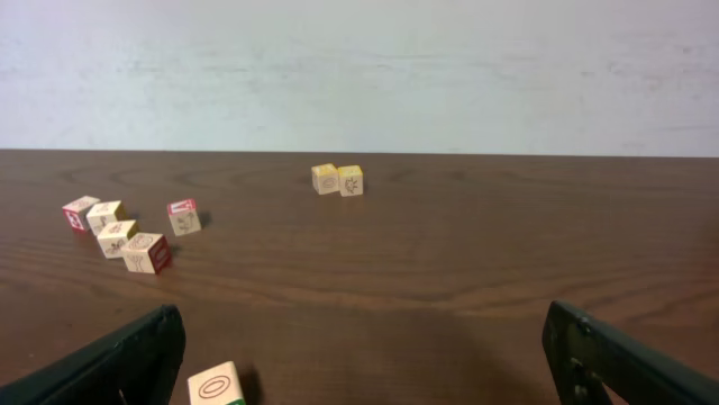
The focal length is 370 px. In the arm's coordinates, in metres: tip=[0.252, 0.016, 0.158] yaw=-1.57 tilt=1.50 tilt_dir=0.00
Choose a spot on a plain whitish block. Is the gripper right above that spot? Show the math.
Plain whitish block: at (326, 180)
Going straight down, the gripper lands: below the picture
Error right in the picture ≈ -0.047 m
Error up in the picture ≈ 0.366 m
Picture right, in the arm's axes = (cos(yaw), sin(yaw)) = (cos(-1.57), sin(-1.57)) = (0.001, -1.000)
Picture up, in the arm's axes = (-sin(yaw), cos(yaw)) = (1.000, 0.001)
Move = error right · picture right + error up · picture up = -0.047 · (0.001, -1.000) + 0.366 · (1.000, 0.001) = (0.366, 0.047) m
Target = tip + move = (0.252, 0.016) + (0.366, 0.047) = (0.618, 0.063) m
Length of the move = √(0.366² + 0.047²) = 0.369 m
Lined up (within 0.02 m)? 0.369 ≥ 0.02, so no
